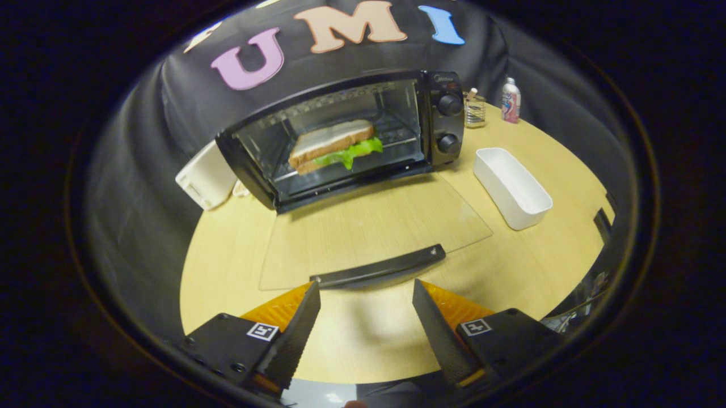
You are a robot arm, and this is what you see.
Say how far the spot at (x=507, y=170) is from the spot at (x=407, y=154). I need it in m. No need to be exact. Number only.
0.18

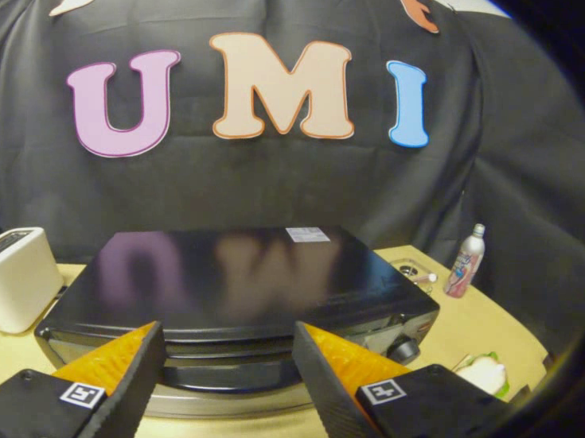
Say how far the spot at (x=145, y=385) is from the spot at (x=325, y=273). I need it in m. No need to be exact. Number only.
0.18

